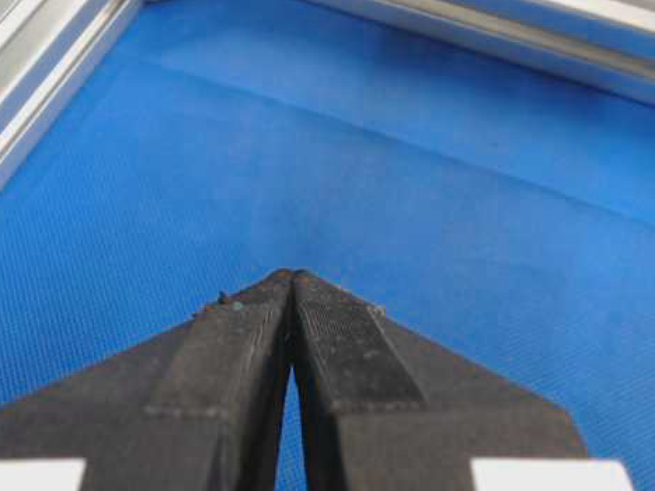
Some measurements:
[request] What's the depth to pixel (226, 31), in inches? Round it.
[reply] I'd say 12 in.
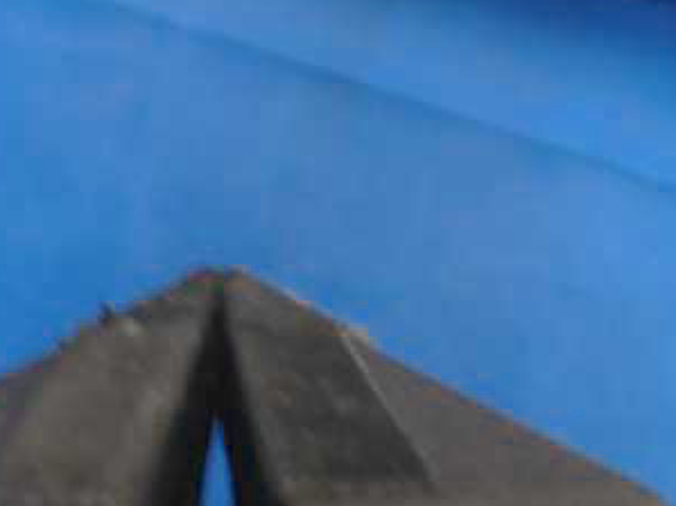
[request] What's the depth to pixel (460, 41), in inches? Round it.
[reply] I'd say 12 in.
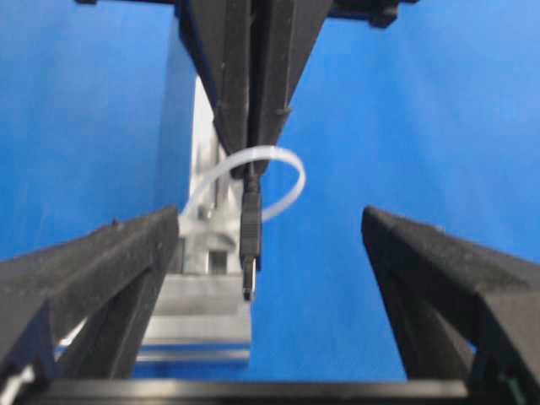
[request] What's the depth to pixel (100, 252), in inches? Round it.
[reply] I'd say 4 in.
